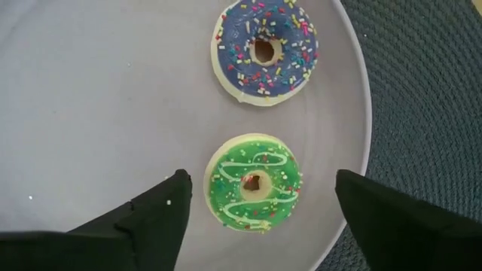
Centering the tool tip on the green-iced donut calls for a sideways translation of 5 mm left.
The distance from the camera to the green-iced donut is 112 mm.
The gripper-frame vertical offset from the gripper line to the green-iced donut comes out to 4 mm down.
